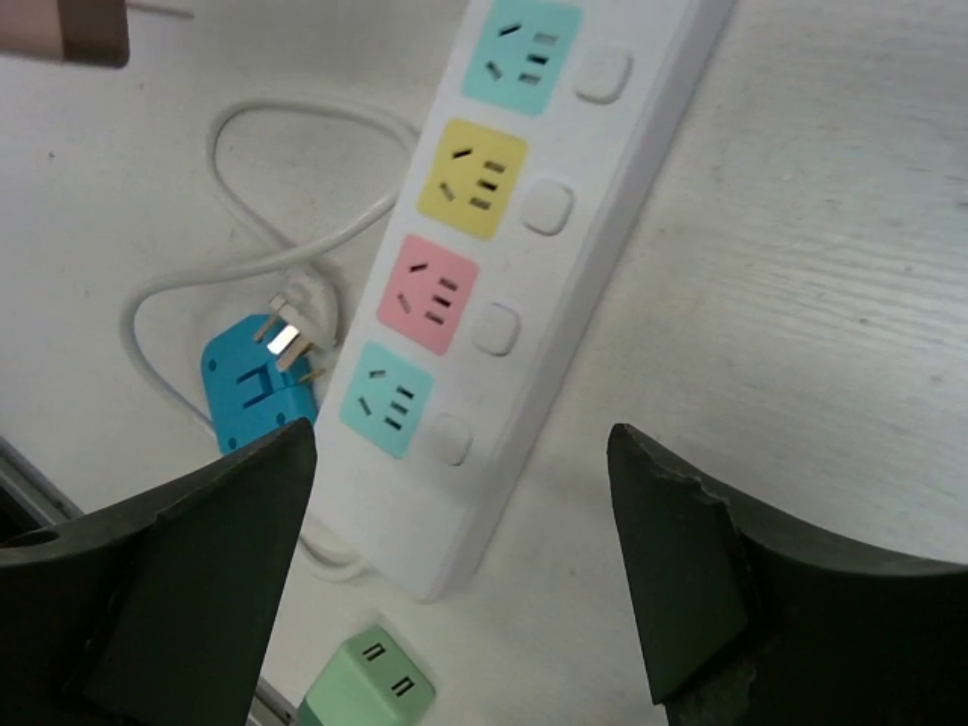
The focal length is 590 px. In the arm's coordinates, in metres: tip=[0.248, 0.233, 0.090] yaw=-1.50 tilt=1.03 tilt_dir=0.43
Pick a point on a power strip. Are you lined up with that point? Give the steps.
Power strip: at (563, 97)
Going straight down, the gripper lands at: (571, 426)
Error right in the image ≈ 0.011 m
Error up in the image ≈ 0.103 m
Image right, in the arm's axes = (cos(yaw), sin(yaw)) = (cos(-1.50), sin(-1.50)) = (0.071, -0.997)
Image up, in the arm's axes = (-sin(yaw), cos(yaw)) = (0.997, 0.071)
Move = error right × image right + error up × image up = 0.011 × (0.071, -0.997) + 0.103 × (0.997, 0.071) = (0.103, -0.004) m
New position = tip + move = (0.248, 0.233) + (0.103, -0.004) = (0.351, 0.229) m
Length of the move = √(0.103² + (-0.004)²) = 0.103 m
Lined up (within 0.02 m)? 0.103 ≥ 0.02, so no
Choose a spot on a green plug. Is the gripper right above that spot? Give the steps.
Green plug: at (371, 684)
Going straight down, the gripper lands at: (571, 426)
Error right in the image ≈ -0.074 m
Error up in the image ≈ -0.102 m
Image right, in the arm's axes = (cos(yaw), sin(yaw)) = (cos(-1.50), sin(-1.50)) = (0.071, -0.997)
Image up, in the arm's axes = (-sin(yaw), cos(yaw)) = (0.997, 0.071)
Move = error right × image right + error up × image up = -0.074 × (0.071, -0.997) + (-0.102) × (0.997, 0.071) = (-0.107, 0.067) m
New position = tip + move = (0.248, 0.233) + (-0.107, 0.067) = (0.141, 0.300) m
Length of the move = √((-0.107)² + 0.067²) = 0.126 m
Lined up (within 0.02 m)? 0.126 ≥ 0.02, so no
